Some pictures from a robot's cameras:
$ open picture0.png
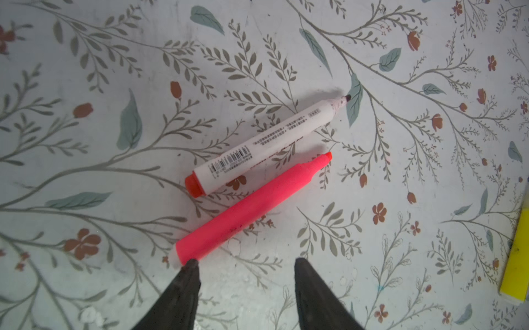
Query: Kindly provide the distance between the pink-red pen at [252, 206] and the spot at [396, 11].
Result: 20 centimetres.
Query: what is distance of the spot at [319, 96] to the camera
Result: 14 centimetres.
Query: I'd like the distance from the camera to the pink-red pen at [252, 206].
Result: 12 centimetres.
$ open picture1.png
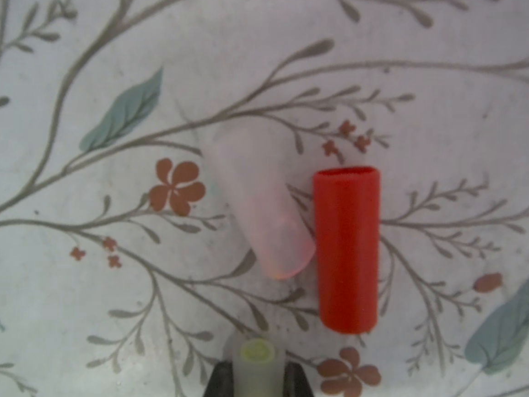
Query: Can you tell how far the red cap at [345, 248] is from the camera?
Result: 7 centimetres.
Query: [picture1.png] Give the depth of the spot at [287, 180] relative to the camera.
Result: 9 centimetres.
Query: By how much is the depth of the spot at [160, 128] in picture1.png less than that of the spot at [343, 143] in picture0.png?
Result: 6 centimetres.
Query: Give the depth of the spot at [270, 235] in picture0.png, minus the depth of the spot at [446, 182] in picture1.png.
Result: 4 centimetres.
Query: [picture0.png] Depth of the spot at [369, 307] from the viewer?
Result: 15 centimetres.
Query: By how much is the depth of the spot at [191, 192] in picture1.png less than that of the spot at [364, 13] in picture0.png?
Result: 7 centimetres.
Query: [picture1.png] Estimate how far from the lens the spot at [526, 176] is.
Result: 9 centimetres.
